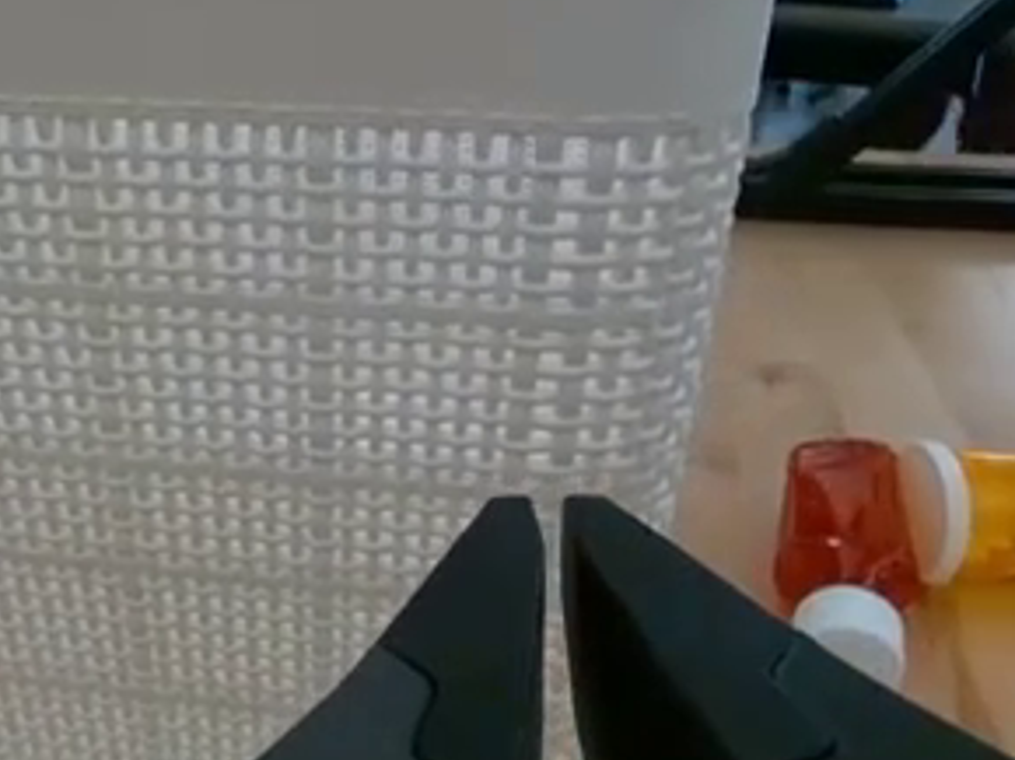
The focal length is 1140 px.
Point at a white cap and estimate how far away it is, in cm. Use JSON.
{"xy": [848, 618], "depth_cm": 31.6}
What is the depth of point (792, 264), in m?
0.650
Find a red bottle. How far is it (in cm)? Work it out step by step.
Position in the image: (848, 548)
Edge pixels: (779, 529), (904, 521)
Span in pixels = √((904 − 779)² + (529 − 521)²) = 125 px
Actual span ≈ 3.9 cm
Depth = focal length × actual span ÷ span in pixels = 1140 × 3.9 ÷ 125 = 35.6 cm
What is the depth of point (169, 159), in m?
0.138
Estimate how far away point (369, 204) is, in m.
0.137
